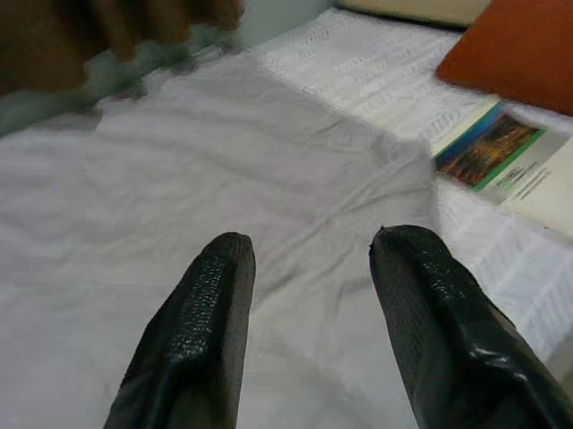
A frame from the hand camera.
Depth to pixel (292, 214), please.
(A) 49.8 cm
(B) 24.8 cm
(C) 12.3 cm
A

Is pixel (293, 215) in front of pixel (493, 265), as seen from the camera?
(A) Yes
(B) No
B

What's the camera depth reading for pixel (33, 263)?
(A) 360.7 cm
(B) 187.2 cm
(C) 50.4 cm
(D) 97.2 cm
C

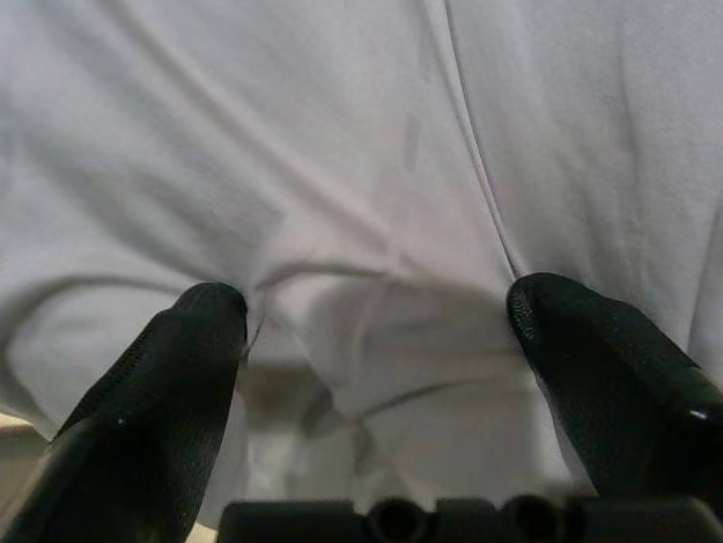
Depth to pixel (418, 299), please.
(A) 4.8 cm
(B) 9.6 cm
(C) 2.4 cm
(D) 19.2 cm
B

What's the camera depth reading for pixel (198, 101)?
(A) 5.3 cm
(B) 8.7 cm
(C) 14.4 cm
B

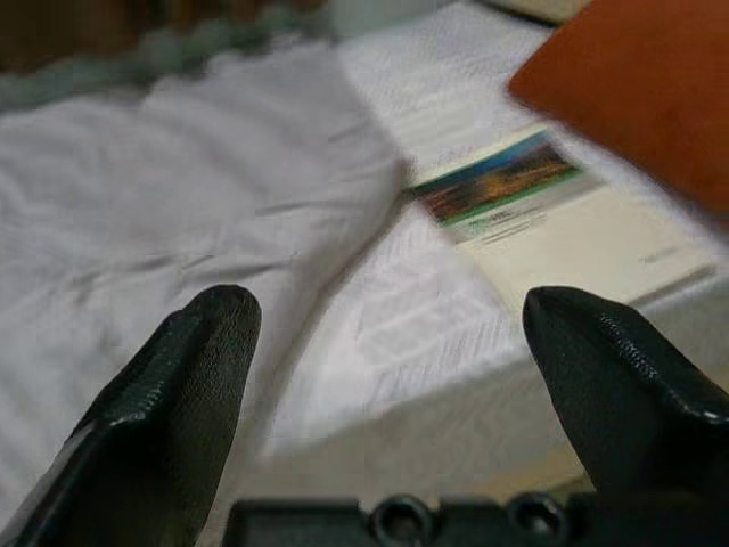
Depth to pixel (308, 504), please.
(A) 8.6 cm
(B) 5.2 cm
B

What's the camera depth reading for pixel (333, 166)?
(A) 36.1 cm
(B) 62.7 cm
B

